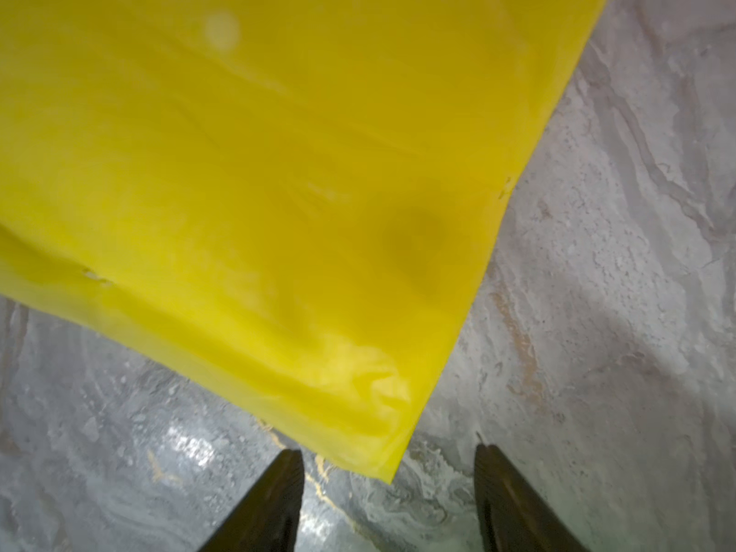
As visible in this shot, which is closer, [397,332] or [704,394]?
[397,332]

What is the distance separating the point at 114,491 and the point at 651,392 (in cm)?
29.1

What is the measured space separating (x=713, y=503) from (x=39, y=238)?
38.2 centimetres

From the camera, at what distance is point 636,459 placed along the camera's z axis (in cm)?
17.3

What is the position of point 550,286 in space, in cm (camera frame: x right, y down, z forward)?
(10.2, 0.6, 16.4)

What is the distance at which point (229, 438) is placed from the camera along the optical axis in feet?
0.511

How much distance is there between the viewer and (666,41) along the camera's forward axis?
0.163 meters

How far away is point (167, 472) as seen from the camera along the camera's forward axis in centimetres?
15.4

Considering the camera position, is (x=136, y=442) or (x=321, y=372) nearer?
(x=321, y=372)

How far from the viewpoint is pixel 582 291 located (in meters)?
0.165

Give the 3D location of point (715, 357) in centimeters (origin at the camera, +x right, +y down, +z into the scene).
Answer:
(21.5, 4.7, 17.4)

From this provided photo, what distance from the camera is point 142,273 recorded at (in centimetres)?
12.9

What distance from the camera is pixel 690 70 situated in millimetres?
164

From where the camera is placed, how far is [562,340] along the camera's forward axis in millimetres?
166

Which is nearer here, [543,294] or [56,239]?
[56,239]

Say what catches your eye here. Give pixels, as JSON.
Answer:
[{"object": "yellow folded raincoat", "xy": [241, 166]}]

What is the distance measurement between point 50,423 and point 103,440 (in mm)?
23

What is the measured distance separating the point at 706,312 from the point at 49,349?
34.7cm
